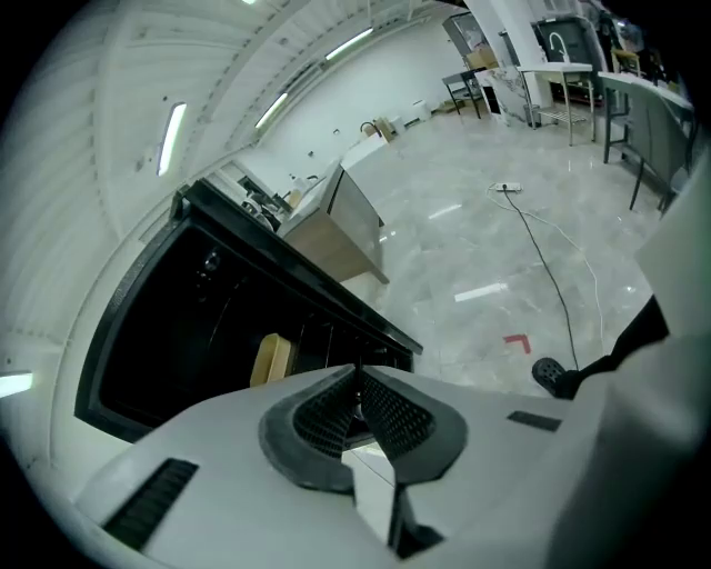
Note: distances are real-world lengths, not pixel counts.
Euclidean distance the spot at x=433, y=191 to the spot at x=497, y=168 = 0.68 metres
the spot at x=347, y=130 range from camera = 3.79 metres
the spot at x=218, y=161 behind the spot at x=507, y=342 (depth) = 2.60 metres
